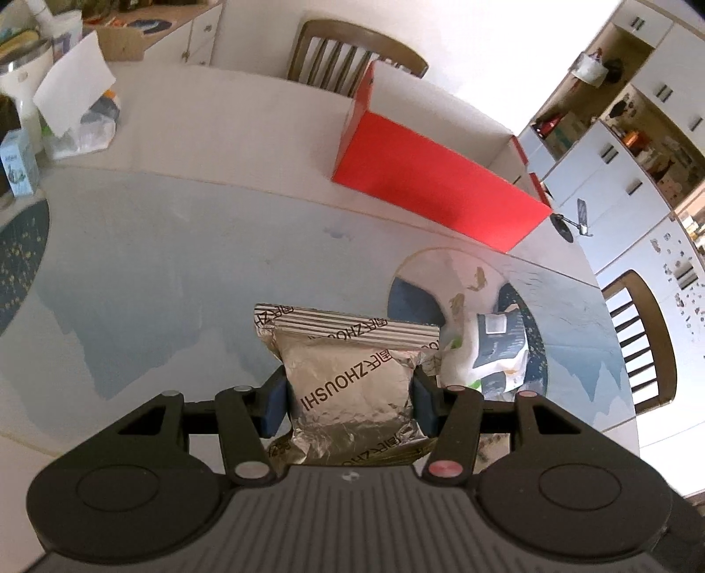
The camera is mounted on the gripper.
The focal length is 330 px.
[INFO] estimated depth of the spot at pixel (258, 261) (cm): 29.3
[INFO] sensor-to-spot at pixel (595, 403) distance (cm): 38.2
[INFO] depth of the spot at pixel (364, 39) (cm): 87.3
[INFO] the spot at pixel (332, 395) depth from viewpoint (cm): 12.9
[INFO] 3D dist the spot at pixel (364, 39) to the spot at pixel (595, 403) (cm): 118.6
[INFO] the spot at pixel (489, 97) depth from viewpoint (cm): 108.4
